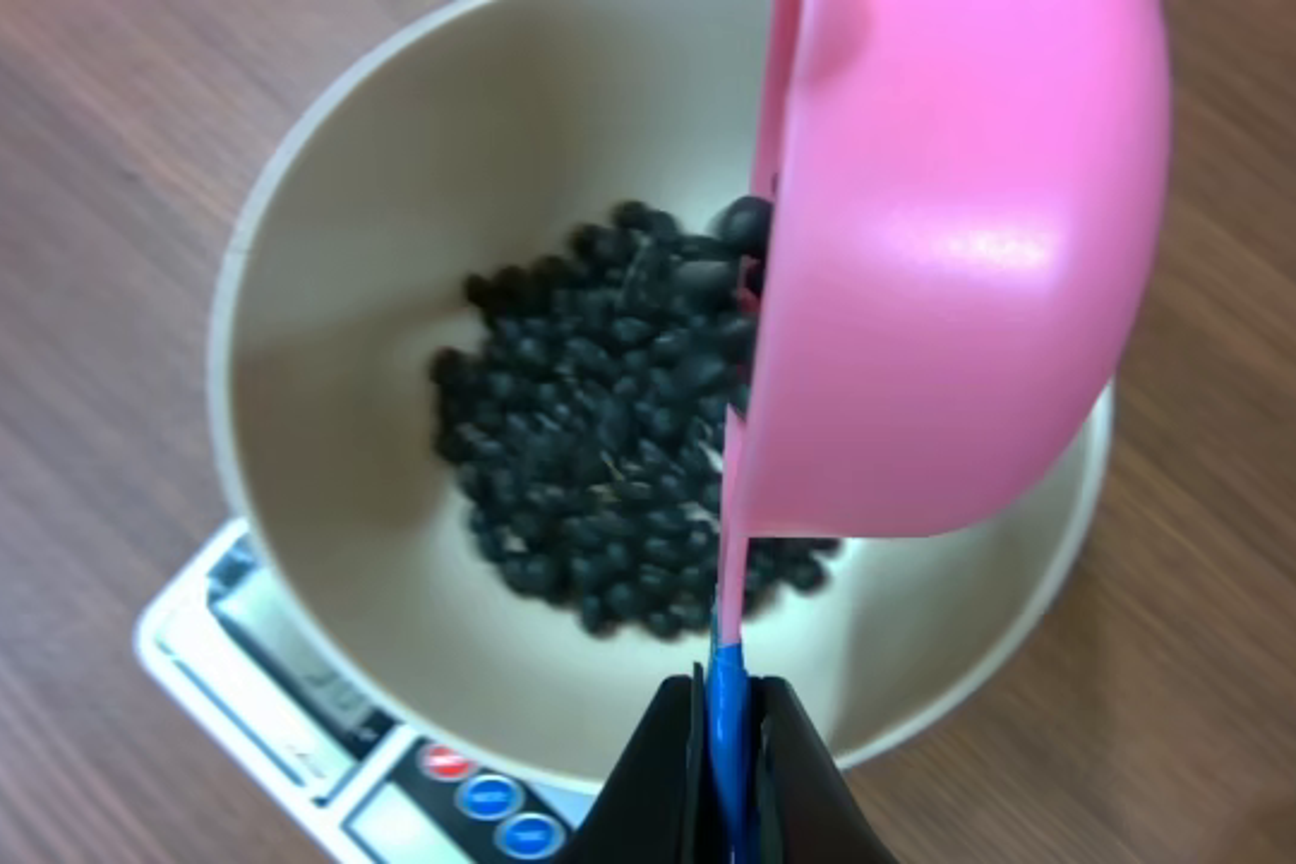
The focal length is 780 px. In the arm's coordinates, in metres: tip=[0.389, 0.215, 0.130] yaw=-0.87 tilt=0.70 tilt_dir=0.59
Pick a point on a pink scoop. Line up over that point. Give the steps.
Pink scoop: at (963, 128)
Going straight down, the gripper lands at: (683, 674)
Gap right in the picture ≈ 0.017 m
Gap up in the picture ≈ 0.054 m
Picture right, in the arm's axes = (cos(yaw), sin(yaw)) = (cos(-0.87), sin(-0.87)) = (0.645, -0.764)
Picture up, in the arm's axes = (-sin(yaw), cos(yaw)) = (0.764, 0.645)
Move = gap right * picture right + gap up * picture up = 0.017 * (0.645, -0.764) + 0.054 * (0.764, 0.645) = (0.052, 0.022) m
Goal = tip + move = (0.389, 0.215) + (0.052, 0.022) = (0.441, 0.237) m
Length of the move = sqrt(0.052^2 + 0.022^2) = 0.056 m
Lined up already (within 0.02 m)? 0.056 >= 0.02, so no
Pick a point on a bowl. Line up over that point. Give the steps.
Bowl: at (536, 109)
Going straight down, the gripper lands at: (683, 674)
Gap right in the picture ≈ -0.042 m
Gap up in the picture ≈ 0.133 m
Picture right, in the arm's axes = (cos(yaw), sin(yaw)) = (cos(-0.87), sin(-0.87)) = (0.645, -0.764)
Picture up, in the arm's axes = (-sin(yaw), cos(yaw)) = (0.764, 0.645)
Move = gap right * picture right + gap up * picture up = -0.042 * (0.645, -0.764) + 0.133 * (0.764, 0.645) = (0.075, 0.118) m
Goal = tip + move = (0.389, 0.215) + (0.075, 0.118) = (0.464, 0.333) m
Length of the move = sqrt(0.075^2 + 0.118^2) = 0.140 m
Lined up already (within 0.02 m)? 0.140 >= 0.02, so no
